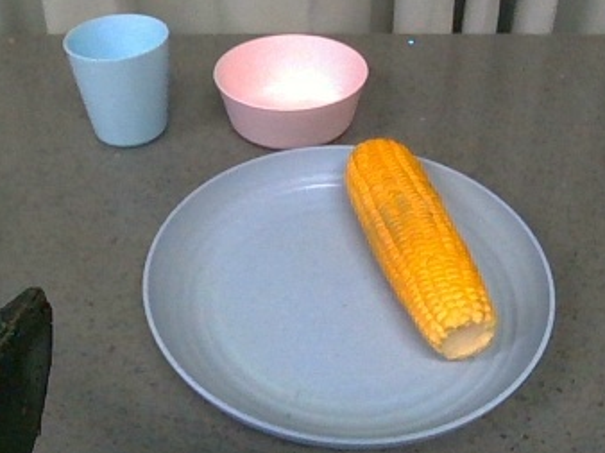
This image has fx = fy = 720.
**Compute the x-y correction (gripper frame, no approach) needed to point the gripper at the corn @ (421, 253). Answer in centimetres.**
The alignment correction needed for the corn @ (421, 253) in gripper coordinates is 6.4 centimetres to the right and 17.1 centimetres down.

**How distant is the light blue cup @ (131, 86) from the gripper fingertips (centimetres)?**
The light blue cup @ (131, 86) is 43.9 centimetres away.

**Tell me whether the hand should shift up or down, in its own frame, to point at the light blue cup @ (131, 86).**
For pointing at the light blue cup @ (131, 86), the required vertical shift in the tool frame is down.

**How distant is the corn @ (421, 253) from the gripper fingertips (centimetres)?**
The corn @ (421, 253) is 29.0 centimetres away.

